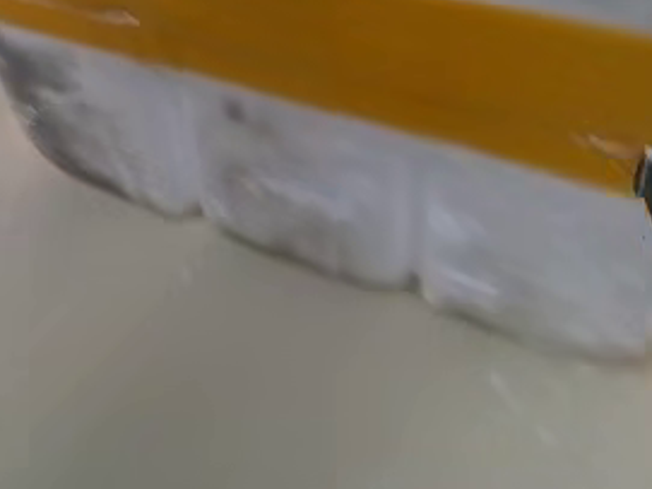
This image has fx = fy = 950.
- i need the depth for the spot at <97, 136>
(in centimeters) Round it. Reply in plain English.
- The estimated depth of the spot at <97, 136> from the camera is 32 centimeters.
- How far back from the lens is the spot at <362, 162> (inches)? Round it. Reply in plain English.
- The spot at <362, 162> has a depth from the camera of 10 inches.
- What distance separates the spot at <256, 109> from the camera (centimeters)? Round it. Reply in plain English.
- Measured from the camera, the spot at <256, 109> is 27 centimeters away.
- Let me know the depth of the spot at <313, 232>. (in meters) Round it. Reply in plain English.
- Along the camera's viewing axis, the spot at <313, 232> is 0.30 meters out.
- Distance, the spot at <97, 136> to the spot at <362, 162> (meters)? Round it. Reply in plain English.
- In the real scene, the spot at <97, 136> and the spot at <362, 162> are separated by 0.10 meters, point to point.
